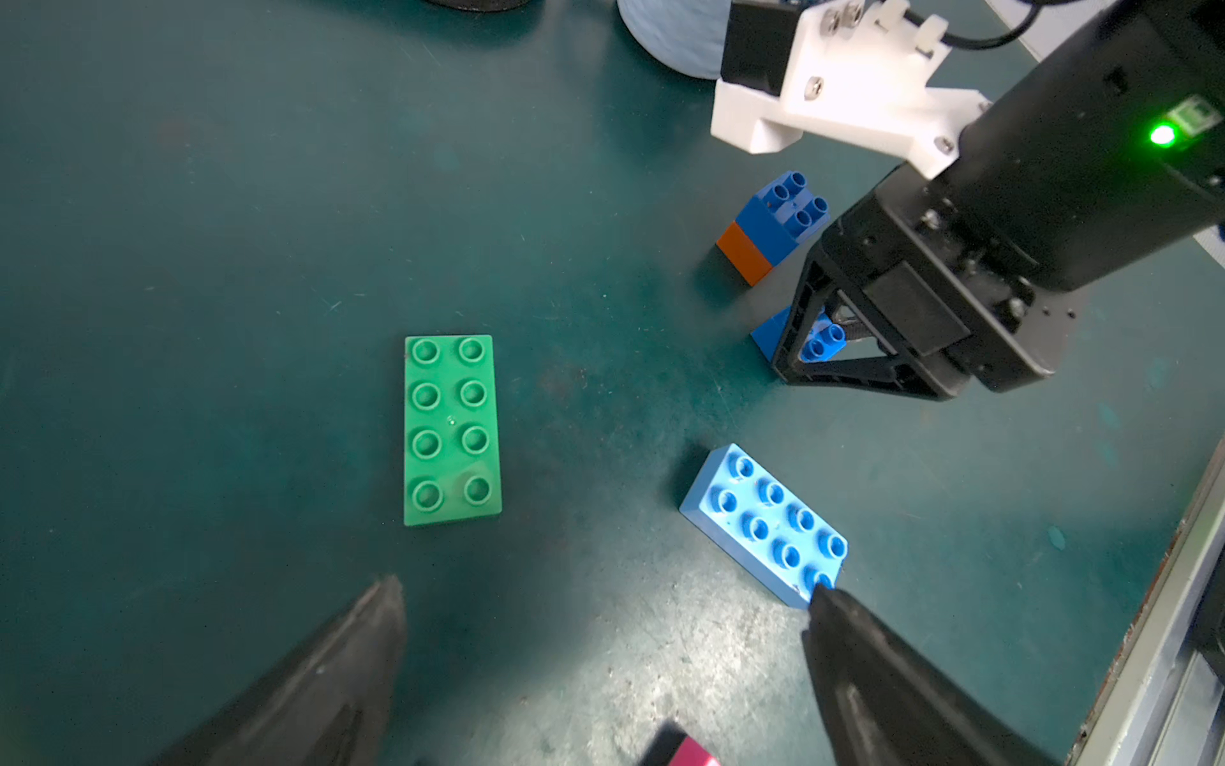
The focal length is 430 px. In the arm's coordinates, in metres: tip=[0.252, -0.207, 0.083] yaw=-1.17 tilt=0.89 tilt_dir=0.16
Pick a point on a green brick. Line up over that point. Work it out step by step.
Green brick: pixel (451, 429)
Going straight down, the gripper lands at: (553, 593)
Error right in the image ~ -0.041 m
Error up in the image ~ 0.051 m
Image right, in the arm's axes = (cos(yaw), sin(yaw)) = (cos(-1.17), sin(-1.17)) = (0.390, -0.921)
Image up, in the arm's axes = (-sin(yaw), cos(yaw)) = (0.921, 0.390)
Move = error right * image right + error up * image up = -0.041 * (0.390, -0.921) + 0.051 * (0.921, 0.390) = (0.031, 0.058) m
New position = tip + move = (0.252, -0.207) + (0.031, 0.058) = (0.283, -0.149) m
Length of the move = sqrt(0.031**2 + 0.058**2) = 0.066 m
Lined up already (within 0.02 m)? 0.066 >= 0.02, so no
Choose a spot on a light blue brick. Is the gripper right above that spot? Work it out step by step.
Light blue brick: pixel (770, 524)
Going straight down, the gripper lands at: (553, 593)
Error right in the image ~ 0.084 m
Error up in the image ~ 0.022 m
Image right, in the arm's axes = (cos(yaw), sin(yaw)) = (cos(-1.17), sin(-1.17)) = (0.390, -0.921)
Image up, in the arm's axes = (-sin(yaw), cos(yaw)) = (0.921, 0.390)
Move = error right * image right + error up * image up = 0.084 * (0.390, -0.921) + 0.022 * (0.921, 0.390) = (0.053, -0.069) m
New position = tip + move = (0.252, -0.207) + (0.053, -0.069) = (0.305, -0.276) m
Length of the move = sqrt(0.053**2 + (-0.069)**2) = 0.087 m
Lined up (within 0.02 m)? 0.087 >= 0.02, so no
